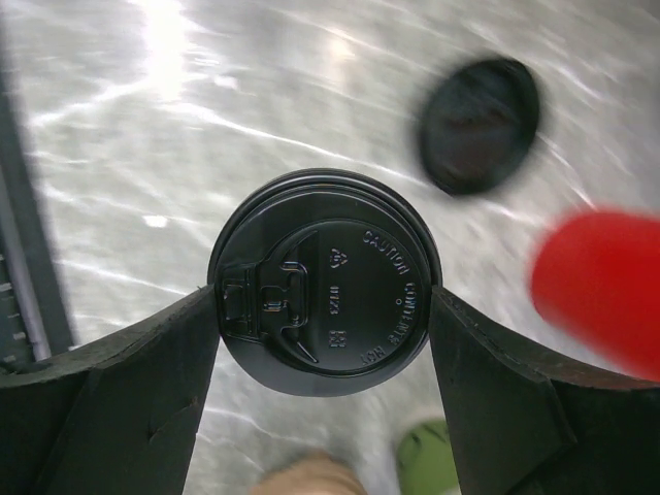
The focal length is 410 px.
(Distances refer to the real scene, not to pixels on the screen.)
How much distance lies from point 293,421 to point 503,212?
234 millimetres

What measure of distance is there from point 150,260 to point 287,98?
0.150m

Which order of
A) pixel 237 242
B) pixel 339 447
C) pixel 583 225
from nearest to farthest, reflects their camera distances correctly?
pixel 237 242 < pixel 583 225 < pixel 339 447

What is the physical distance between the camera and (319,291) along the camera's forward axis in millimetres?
145

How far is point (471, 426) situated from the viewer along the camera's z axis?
9.8cm

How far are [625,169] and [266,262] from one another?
0.302 m

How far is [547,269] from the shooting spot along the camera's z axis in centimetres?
30.1

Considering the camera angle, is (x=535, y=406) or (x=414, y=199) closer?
(x=535, y=406)

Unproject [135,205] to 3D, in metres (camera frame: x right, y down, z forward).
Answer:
(-0.140, -0.027, 0.280)

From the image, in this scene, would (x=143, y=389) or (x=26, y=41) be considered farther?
(x=26, y=41)

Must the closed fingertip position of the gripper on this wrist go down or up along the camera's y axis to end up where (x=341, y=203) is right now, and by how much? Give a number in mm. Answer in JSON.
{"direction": "up", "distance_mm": 33}

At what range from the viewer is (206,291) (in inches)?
5.40

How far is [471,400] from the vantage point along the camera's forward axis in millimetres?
98

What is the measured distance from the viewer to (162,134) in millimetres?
271

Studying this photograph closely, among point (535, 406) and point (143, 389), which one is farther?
point (143, 389)

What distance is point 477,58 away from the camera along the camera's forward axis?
278 mm

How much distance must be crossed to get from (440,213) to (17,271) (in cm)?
30.7

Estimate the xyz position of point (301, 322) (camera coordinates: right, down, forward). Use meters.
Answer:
(-0.013, 0.028, 0.146)

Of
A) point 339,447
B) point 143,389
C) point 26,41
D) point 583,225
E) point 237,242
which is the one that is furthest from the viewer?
point 339,447

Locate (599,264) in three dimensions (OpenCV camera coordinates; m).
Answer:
(0.168, 0.012, 0.258)

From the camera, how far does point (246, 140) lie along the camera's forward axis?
0.277 meters

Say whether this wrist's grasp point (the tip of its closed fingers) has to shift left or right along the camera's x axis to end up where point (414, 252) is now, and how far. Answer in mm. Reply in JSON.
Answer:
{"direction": "right", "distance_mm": 32}

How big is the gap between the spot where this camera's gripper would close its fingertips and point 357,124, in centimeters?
16.8

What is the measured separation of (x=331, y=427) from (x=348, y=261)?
0.241 m

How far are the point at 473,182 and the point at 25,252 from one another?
318 millimetres

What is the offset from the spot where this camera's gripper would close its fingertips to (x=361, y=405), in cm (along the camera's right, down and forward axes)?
(2.5, 11.3, 18.3)

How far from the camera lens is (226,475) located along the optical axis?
1.102ft
